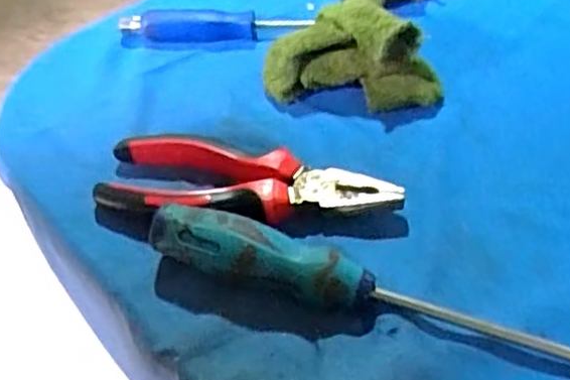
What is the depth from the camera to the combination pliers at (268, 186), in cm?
36.8
